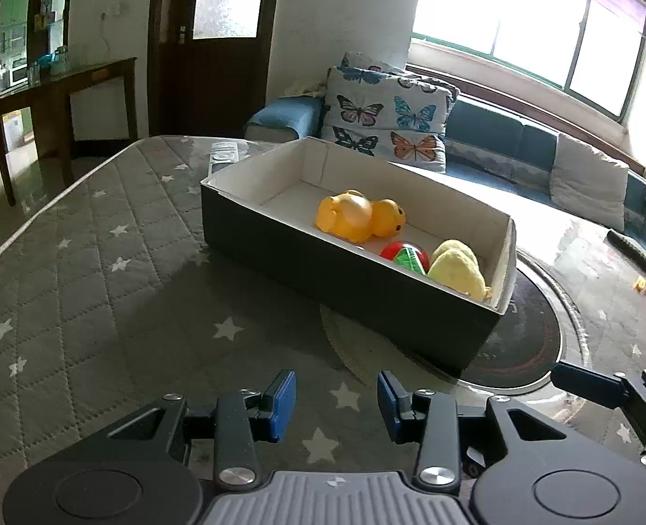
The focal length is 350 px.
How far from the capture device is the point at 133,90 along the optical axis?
1.893 meters

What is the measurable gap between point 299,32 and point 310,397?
2005 mm

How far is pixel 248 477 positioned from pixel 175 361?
199 mm

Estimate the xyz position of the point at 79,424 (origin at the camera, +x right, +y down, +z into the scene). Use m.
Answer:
(-0.171, 0.106, 0.173)

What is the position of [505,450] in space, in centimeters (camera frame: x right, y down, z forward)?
(4.1, 4.2, 6.1)

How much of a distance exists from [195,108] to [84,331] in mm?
2329

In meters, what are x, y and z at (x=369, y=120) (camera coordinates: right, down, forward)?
(0.209, -0.673, 1.509)

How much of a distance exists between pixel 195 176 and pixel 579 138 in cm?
253.7

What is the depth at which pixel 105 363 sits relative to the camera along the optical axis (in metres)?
0.216

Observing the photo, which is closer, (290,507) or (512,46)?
(290,507)

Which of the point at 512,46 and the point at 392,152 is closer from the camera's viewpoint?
the point at 392,152

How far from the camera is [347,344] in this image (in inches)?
10.41

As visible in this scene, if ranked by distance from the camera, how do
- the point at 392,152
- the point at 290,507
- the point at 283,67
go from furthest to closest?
the point at 283,67, the point at 392,152, the point at 290,507

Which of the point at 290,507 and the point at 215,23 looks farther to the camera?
the point at 215,23

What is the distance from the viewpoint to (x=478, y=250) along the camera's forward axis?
1.261ft

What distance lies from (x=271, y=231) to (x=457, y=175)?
5.035ft

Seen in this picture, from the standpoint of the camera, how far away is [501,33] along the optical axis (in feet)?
6.388

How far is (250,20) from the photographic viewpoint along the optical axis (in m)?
1.872

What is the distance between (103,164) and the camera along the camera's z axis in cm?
50.4

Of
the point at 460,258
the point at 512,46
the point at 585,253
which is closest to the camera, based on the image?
the point at 460,258

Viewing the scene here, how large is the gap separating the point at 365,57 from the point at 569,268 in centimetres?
154.6

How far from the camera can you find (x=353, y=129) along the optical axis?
151.8cm

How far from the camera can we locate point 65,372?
0.202 m
